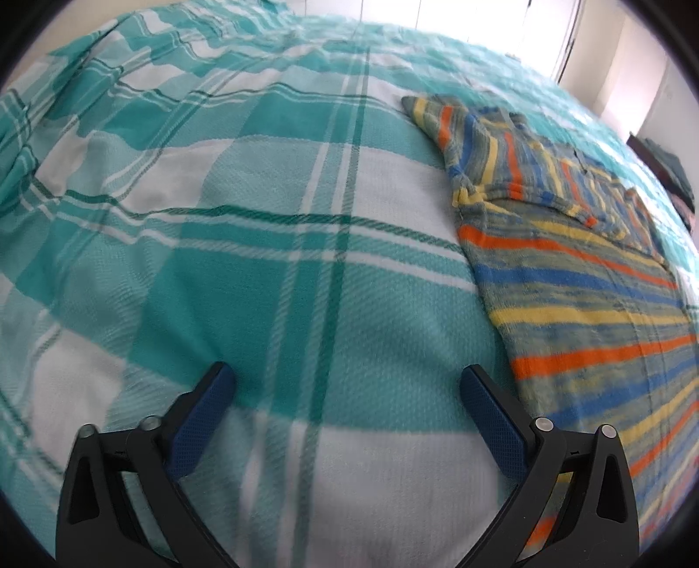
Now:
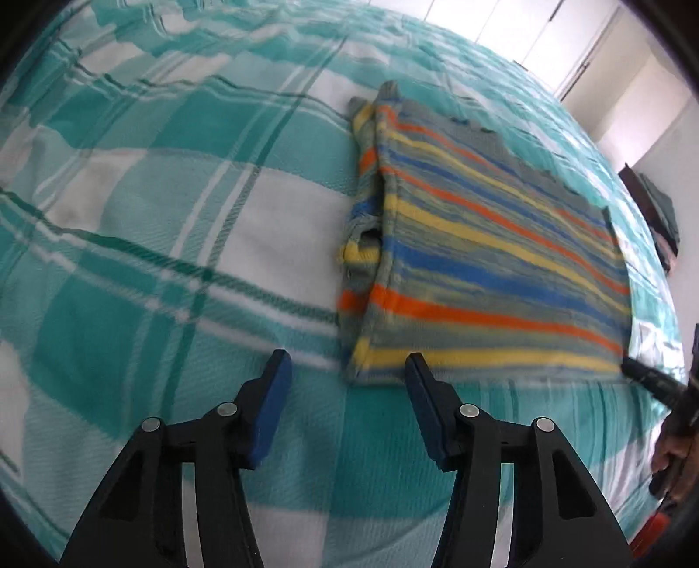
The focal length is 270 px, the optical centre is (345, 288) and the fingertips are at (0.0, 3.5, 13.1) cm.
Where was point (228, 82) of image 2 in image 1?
[293, 88]
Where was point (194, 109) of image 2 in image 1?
[272, 108]
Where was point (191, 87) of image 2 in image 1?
[259, 92]
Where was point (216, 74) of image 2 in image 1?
[279, 82]
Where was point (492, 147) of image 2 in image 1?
[522, 128]
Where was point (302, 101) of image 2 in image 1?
[366, 100]
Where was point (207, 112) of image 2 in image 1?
[286, 109]
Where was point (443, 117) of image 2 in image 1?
[475, 107]
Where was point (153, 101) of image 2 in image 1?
[220, 106]
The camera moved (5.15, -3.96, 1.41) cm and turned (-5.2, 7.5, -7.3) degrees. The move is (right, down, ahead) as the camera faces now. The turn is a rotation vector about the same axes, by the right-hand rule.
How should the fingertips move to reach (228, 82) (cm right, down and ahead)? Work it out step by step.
In image 1: (293, 88)
Lens distortion: too large to triangulate
Depth by eye: about 16.8 cm
Right of the camera: about -10.3 cm
Down from the camera: about -18.2 cm
Offset = (right, down, depth) - fingertips = (-10.3, -18.2, 16.8) - (0.0, 3.5, 13.1) = (-10.3, -21.7, 3.7) cm
Between the fingers? no
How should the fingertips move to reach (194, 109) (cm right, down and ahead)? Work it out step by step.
In image 1: (272, 108)
Lens distortion: too large to triangulate
Depth by eye: about 14.8 cm
Right of the camera: about -11.6 cm
Down from the camera: about -13.7 cm
Offset = (right, down, depth) - fingertips = (-11.6, -13.7, 14.8) - (0.0, 3.5, 13.1) = (-11.6, -17.2, 1.7) cm
Between the fingers? no
